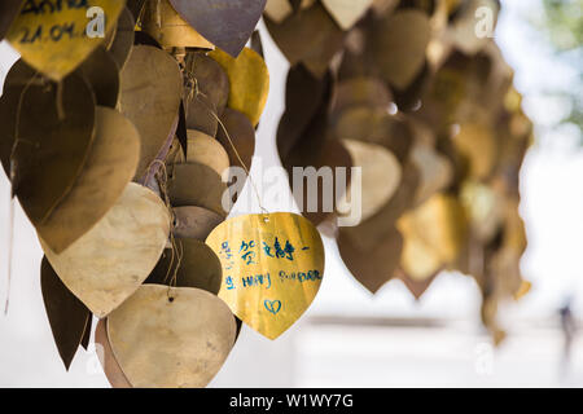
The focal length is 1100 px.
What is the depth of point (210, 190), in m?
0.76
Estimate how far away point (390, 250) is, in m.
0.97
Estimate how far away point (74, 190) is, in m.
0.60
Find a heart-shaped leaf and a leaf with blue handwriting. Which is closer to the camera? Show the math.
Heart-shaped leaf: at (95, 181), depth ≈ 59.9 cm
Leaf with blue handwriting: at (268, 268), depth ≈ 74.6 cm
Depths: 59.9 < 74.6
Answer: heart-shaped leaf
